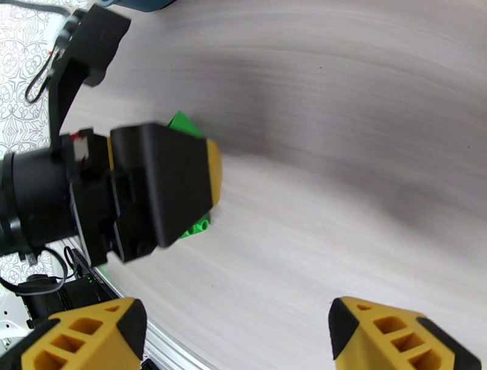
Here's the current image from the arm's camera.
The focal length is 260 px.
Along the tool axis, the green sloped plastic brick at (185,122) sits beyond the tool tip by 14.3 cm.
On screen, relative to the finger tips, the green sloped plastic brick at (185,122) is higher.
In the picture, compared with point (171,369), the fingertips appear higher.
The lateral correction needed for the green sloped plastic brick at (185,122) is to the left.
